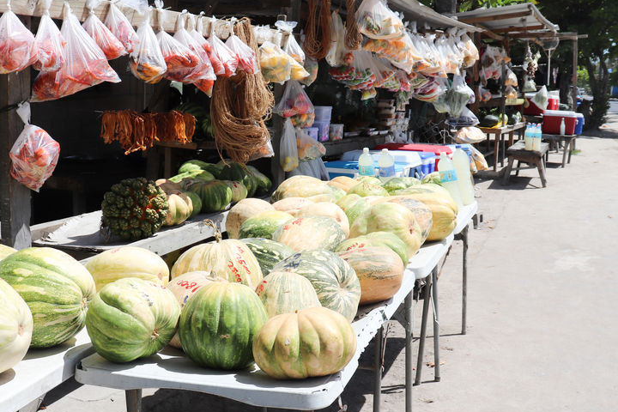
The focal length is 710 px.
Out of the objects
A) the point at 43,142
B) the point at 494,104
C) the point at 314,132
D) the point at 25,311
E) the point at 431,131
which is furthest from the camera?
the point at 494,104

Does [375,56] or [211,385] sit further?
[375,56]

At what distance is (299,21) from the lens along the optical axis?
21.8 ft

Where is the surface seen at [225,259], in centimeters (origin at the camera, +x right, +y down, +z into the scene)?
(-35, 22, 292)

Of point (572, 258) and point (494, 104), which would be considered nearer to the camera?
point (572, 258)

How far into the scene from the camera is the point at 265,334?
7.56 ft

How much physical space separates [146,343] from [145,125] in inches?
120

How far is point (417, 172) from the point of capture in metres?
8.12

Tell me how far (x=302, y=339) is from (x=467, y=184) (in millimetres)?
3675

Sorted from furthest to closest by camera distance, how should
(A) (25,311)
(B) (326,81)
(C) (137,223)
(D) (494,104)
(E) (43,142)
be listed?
(D) (494,104) → (B) (326,81) → (C) (137,223) → (E) (43,142) → (A) (25,311)

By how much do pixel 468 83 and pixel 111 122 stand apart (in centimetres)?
1074

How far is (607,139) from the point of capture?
24.4 metres

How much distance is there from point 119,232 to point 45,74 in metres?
1.25

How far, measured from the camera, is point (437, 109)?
11.5m

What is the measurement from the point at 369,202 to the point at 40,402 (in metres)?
2.26

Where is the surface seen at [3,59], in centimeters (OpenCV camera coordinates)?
(-139, -67, 316)

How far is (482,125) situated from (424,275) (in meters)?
12.3

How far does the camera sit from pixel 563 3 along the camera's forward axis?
2791 centimetres

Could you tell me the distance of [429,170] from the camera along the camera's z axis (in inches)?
333

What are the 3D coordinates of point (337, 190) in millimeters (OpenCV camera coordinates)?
(200, -111, 4984)

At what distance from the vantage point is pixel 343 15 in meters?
7.68

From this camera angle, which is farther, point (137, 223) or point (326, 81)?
point (326, 81)

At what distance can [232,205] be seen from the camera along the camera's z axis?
6011 millimetres
